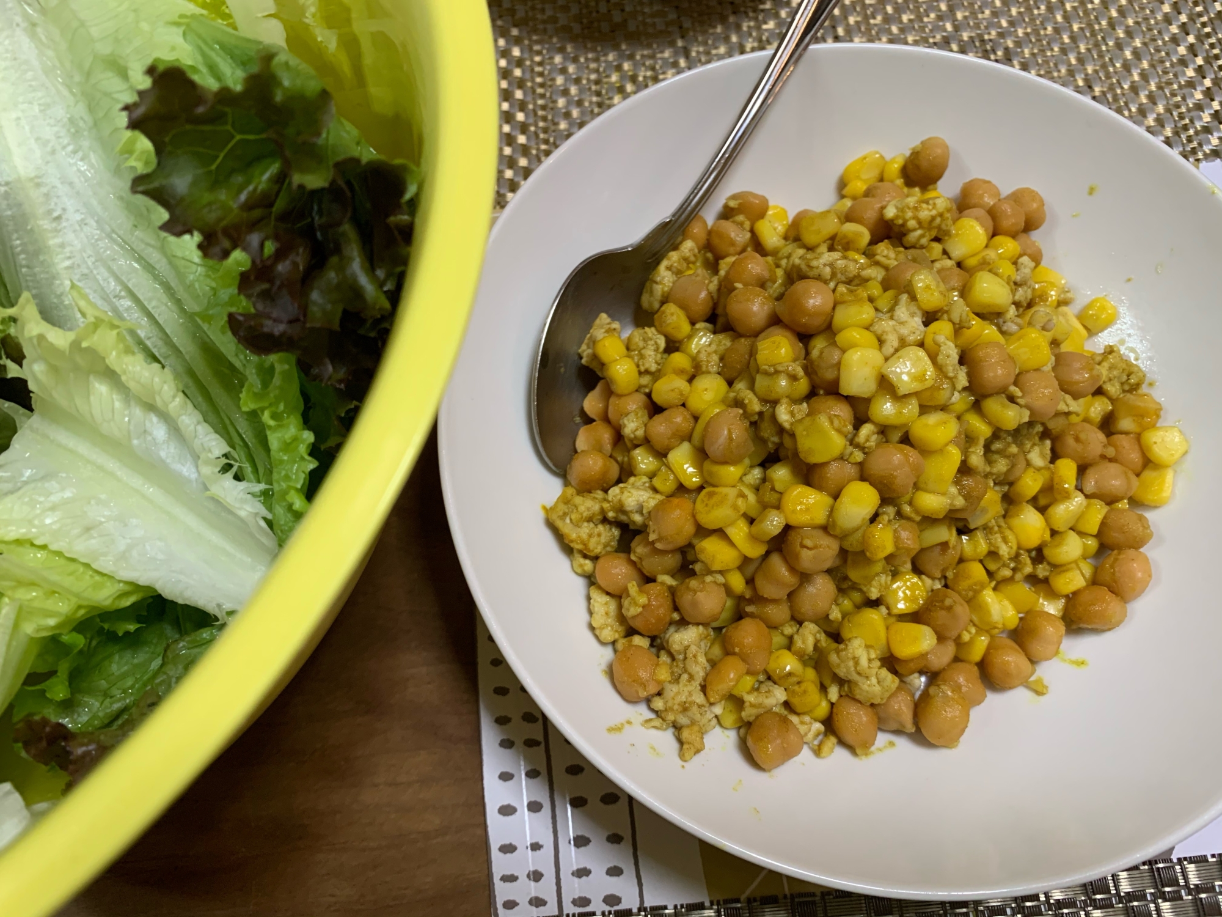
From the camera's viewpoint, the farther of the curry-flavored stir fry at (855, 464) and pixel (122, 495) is the curry-flavored stir fry at (855, 464).
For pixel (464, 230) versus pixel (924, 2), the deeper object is pixel (924, 2).
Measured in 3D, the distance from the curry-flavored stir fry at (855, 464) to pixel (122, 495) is 16 centimetres.
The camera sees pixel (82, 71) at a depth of 19 centimetres.
